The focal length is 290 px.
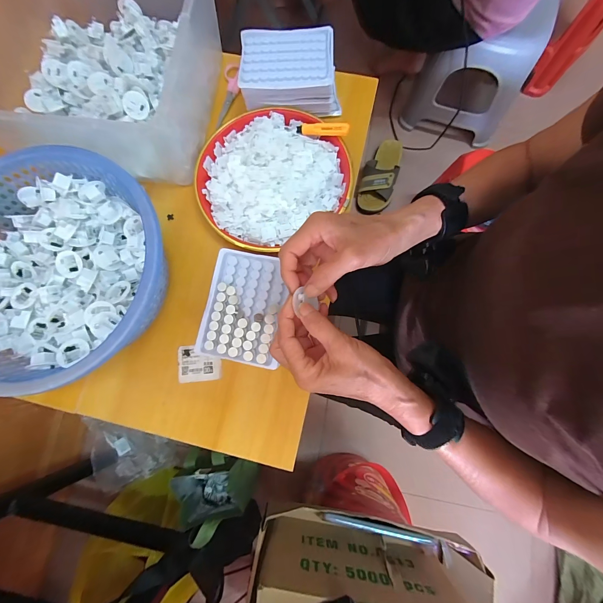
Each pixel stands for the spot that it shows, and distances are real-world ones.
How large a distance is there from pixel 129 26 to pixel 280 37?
0.780 feet

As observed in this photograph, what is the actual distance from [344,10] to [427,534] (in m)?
1.548

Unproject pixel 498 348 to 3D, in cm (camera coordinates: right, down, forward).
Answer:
(15.6, 3.8, 23.1)

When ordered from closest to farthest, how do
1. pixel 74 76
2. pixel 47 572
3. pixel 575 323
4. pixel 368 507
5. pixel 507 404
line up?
1. pixel 575 323
2. pixel 507 404
3. pixel 74 76
4. pixel 368 507
5. pixel 47 572

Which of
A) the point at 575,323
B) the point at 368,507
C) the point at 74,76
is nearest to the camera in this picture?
the point at 575,323

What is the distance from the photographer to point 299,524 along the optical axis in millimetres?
467

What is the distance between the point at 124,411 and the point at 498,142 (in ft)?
4.746

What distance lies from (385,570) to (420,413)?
0.307 meters

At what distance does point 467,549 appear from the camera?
0.409m

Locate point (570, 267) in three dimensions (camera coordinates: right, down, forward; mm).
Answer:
(172, -22, 187)

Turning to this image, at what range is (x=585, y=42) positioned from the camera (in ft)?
2.820

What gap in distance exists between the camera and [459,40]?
0.710m

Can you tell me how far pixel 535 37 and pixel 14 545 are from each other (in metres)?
1.806

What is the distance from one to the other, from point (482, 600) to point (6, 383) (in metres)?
0.620

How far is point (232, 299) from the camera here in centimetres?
34.2

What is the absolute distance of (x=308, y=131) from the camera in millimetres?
426

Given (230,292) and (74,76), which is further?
(74,76)

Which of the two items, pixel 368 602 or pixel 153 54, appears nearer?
pixel 368 602

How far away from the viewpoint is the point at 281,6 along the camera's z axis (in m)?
1.036

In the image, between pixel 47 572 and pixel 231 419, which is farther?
pixel 47 572

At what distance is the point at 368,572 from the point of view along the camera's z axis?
0.386 m

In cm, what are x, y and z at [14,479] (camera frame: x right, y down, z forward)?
(-66.5, 41.1, 67.5)

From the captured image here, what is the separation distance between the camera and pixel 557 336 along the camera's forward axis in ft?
0.620
